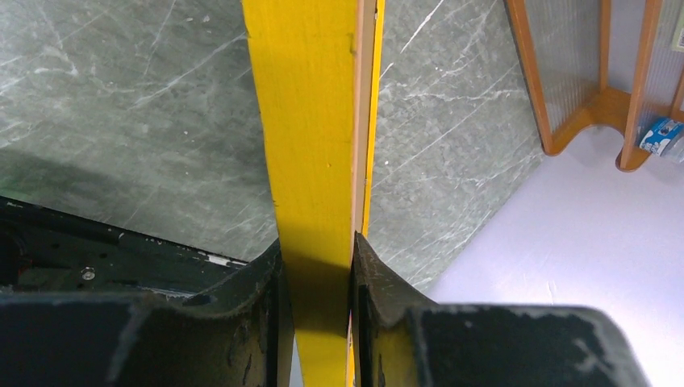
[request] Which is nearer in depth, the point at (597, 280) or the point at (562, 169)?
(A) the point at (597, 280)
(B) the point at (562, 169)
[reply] A
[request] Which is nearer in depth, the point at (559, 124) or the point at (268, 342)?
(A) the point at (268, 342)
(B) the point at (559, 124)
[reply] A
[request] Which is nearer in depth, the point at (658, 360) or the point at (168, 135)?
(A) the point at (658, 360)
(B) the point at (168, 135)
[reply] B
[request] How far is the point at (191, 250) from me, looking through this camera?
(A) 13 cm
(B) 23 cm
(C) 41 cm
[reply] C
